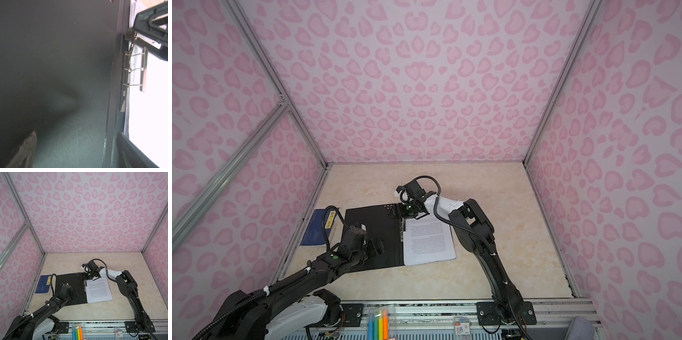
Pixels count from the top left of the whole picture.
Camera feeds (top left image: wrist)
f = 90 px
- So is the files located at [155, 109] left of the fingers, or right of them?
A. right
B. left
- A.
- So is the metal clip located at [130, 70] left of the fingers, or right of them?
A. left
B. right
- B.
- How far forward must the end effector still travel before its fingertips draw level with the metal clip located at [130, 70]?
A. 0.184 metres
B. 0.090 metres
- B.
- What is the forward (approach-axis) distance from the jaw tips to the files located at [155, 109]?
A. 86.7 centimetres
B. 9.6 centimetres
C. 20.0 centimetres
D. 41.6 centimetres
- B.
